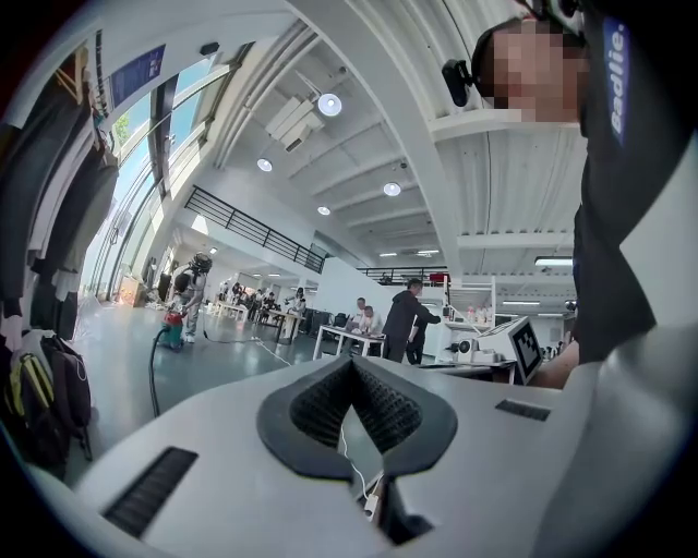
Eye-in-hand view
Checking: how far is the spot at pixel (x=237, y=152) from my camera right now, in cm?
Depth: 450.2 cm.
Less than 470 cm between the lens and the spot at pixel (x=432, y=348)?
nope
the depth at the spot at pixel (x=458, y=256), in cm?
Approximately 263.8 cm.
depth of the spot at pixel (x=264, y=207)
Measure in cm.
Looks like 582.0 cm.
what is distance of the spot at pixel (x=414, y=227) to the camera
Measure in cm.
About 782.3 cm from the camera.
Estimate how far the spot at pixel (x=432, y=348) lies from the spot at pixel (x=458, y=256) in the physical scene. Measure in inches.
The distance is about 196.2 in.
